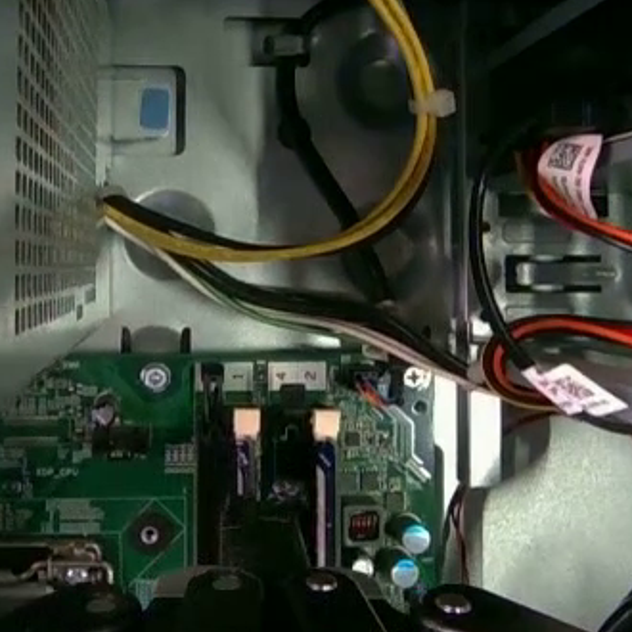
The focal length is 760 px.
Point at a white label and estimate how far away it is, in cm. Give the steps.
Location: (569, 159)
Edges: (566, 202), (571, 137)
Apparent size = sqrt((571 - 566)^2 + (202 - 137)^2) = 65 px
Real size: about 1.4 cm
Depth = focal length * real size / apparent size = 760 * 1.4 / 65 = 16.4 cm
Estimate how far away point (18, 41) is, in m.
0.09
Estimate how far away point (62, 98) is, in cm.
12.9
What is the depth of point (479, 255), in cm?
16.3
